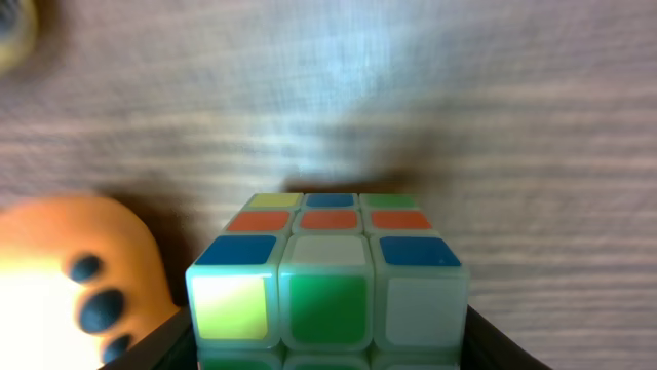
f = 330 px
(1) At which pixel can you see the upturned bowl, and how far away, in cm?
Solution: This photo doesn't show any upturned bowl.
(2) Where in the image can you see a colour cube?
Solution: (329, 288)
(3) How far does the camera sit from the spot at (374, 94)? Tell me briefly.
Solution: From where the picture was taken, the spot at (374, 94) is about 13.0 cm away.
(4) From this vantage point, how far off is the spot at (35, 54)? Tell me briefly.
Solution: Along the camera's viewing axis, the spot at (35, 54) is 14.1 cm out.
